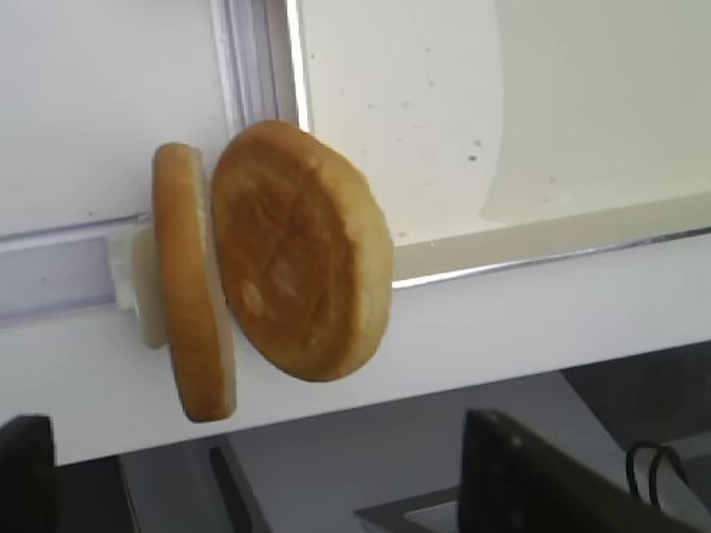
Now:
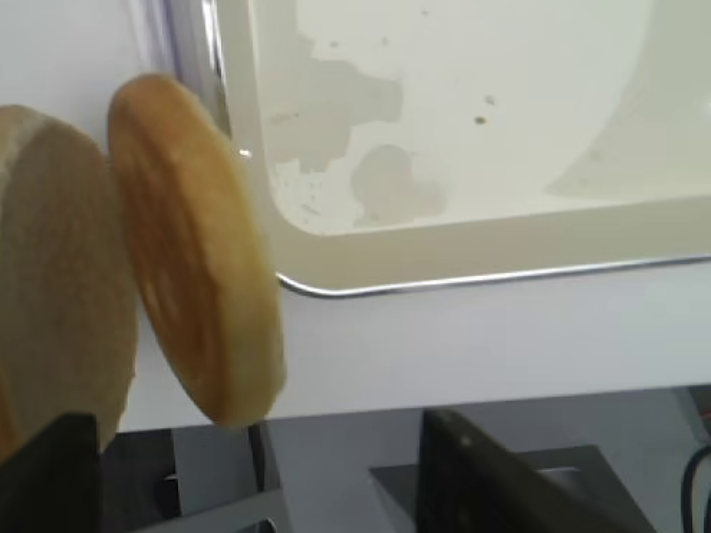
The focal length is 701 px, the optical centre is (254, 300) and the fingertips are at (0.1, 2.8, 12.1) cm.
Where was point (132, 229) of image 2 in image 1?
[238, 243]
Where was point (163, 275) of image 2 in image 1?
[279, 264]
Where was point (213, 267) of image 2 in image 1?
[351, 232]
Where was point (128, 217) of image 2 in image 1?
[229, 238]
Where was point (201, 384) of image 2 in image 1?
[316, 343]
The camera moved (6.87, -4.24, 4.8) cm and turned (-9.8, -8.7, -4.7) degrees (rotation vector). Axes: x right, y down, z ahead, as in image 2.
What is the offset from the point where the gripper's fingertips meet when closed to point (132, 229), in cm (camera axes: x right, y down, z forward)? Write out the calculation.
Same point in image 1: (238, 243)
Lens distortion: small
Without the rotation = (238, 243) rotated by (9.8, 8.7, 4.7) degrees = (356, 122)
Disparity in x = 356 − 132 = 224 px
Pixels from centre = 356 − 254 = 102 px
Depth = (focal length × move right − pixels from centre × move ahead) / disparity = (701 × 6.87 − 102 × 4.8) / 224 = (4815.87 − 489.6) / 224 = 4326.27 / 224 = 19.3 cm
Right of the camera = (x − centre x) × depth / focal length = (132 − 254) × 19.3 / 701 = -3.4 cm
Down from the camera = (y − centre y) × depth / focal length = (229 − 300) × 19.3 / 701 = -2.0 cm
Offset = (right, down, depth) − fingertips = (-3.4, -2.0, 19.3) − (0.1, 2.8, 12.1) = (-3.5, -4.8, 7.2) cm
Between the fingers? no
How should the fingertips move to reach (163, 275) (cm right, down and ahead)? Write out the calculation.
Same point in image 1: (279, 264)
Lens distortion: small
Without the rotation = (279, 264) rotated by (9.8, 8.7, 4.7) degrees = (397, 146)
Disparity in x = 397 − 163 = 234 px
Pixels from centre = 397 − 254 = 143 px
Depth = (focal length × move right − pixels from centre × move ahead) / disparity = (701 × 6.87 − 143 × 4.8) / 234 = (4815.87 − 686.4) / 234 = 4129.47 / 234 = 17.6 cm
Right of the camera = (x − centre x) × depth / focal length = (163 − 254) × 17.6 / 701 = -2.3 cm
Down from the camera = (y − centre y) × depth / focal length = (275 − 300) × 17.6 / 701 = -0.6 cm
Offset = (right, down, depth) − fingertips = (-2.3, -0.6, 17.6) − (0.1, 2.8, 12.1) = (-2.4, -3.4, 5.5) cm
Between the fingers? no
